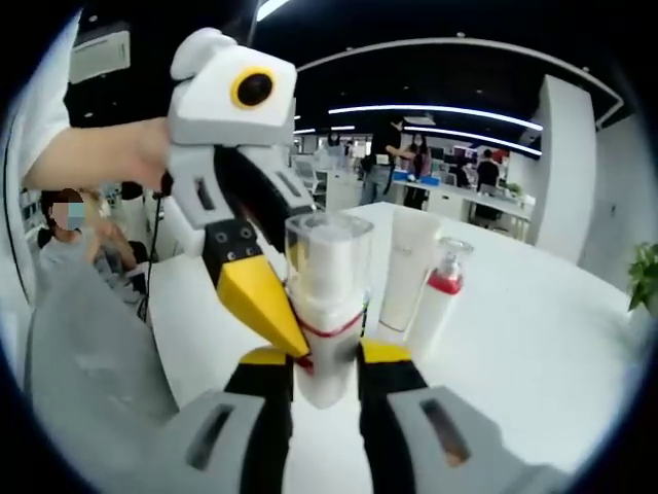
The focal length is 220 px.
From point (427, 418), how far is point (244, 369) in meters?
0.072

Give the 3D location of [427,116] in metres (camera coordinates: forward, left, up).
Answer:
(4.590, -2.695, 3.468)

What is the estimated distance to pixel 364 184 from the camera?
249.1cm

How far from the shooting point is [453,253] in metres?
0.187

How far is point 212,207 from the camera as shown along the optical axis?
0.305 ft

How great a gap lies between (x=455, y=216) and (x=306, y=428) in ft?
7.736

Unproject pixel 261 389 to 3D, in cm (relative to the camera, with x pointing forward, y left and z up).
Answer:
(6.3, 2.4, -5.2)

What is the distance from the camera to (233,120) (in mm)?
101

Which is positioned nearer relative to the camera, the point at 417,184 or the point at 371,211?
the point at 371,211

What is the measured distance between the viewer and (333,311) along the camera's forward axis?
0.270 feet

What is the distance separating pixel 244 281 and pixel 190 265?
48.5cm

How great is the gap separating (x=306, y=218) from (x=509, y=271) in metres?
0.661

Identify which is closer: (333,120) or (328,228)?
(328,228)

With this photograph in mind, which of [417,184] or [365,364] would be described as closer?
[365,364]

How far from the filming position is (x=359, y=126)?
4913mm

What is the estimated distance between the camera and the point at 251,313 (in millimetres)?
81

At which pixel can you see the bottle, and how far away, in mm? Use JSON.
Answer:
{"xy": [327, 309], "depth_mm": 82}

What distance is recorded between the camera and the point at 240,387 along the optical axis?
0.205 feet
